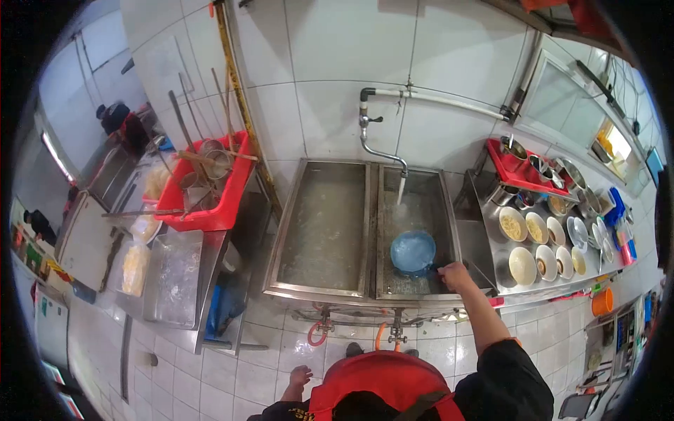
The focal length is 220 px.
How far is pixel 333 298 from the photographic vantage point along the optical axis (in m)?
0.61

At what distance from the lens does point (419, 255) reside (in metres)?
0.72

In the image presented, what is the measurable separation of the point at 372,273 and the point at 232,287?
2.299ft

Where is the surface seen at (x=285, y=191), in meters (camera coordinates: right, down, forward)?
(-0.317, -0.151, 1.168)

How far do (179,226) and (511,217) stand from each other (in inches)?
50.05

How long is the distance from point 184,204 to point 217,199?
23.1 centimetres

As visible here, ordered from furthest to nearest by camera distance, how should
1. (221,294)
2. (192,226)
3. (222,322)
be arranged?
(221,294)
(222,322)
(192,226)

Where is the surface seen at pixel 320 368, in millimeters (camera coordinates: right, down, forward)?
(-135, 938, 1114)

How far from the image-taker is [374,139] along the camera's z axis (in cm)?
84.0

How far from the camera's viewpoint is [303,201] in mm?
827

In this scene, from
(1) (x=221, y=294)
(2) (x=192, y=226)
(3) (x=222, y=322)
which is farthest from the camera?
(1) (x=221, y=294)

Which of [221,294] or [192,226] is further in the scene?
[221,294]

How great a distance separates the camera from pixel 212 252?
2.115 ft

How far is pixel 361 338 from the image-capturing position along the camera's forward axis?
4.040ft

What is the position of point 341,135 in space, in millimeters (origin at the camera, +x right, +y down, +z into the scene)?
(-2, -339, 839)

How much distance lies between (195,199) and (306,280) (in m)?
0.49

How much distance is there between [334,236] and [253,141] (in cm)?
53.2

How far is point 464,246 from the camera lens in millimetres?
876

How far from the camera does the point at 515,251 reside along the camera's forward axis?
588 mm

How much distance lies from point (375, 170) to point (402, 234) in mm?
301

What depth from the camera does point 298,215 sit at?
2.615 ft
